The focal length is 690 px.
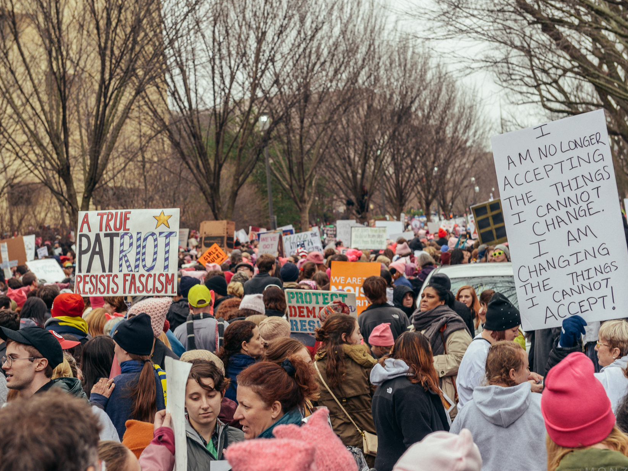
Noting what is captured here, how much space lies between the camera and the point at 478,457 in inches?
83.9

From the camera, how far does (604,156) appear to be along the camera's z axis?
5124 millimetres

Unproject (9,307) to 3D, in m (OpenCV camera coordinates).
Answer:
(-3.36, 0.80, 7.61)

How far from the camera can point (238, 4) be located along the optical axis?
18.7 meters

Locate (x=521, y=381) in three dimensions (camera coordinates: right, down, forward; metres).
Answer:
(1.09, 0.77, 3.65)

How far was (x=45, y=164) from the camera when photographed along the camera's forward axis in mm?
27523

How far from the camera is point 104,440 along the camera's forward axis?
8.66 ft

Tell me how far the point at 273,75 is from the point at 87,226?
14015 mm

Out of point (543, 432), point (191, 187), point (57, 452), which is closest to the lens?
point (57, 452)

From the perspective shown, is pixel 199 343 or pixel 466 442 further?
pixel 199 343

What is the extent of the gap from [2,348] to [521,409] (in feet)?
15.1

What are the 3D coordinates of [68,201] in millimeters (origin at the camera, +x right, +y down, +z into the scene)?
(-5652, -786, 15853)

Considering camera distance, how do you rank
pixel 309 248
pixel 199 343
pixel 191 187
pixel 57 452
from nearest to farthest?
pixel 57 452
pixel 199 343
pixel 309 248
pixel 191 187

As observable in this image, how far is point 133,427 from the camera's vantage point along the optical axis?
347 centimetres

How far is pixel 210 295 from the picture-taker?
23.0ft

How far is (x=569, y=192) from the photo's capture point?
17.2 ft

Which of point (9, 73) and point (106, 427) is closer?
point (106, 427)

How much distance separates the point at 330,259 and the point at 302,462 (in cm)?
873

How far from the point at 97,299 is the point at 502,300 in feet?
19.4

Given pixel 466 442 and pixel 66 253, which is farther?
pixel 66 253

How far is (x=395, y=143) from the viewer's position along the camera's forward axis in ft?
114

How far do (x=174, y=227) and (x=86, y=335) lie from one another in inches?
73.7

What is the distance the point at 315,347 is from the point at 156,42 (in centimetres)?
1111
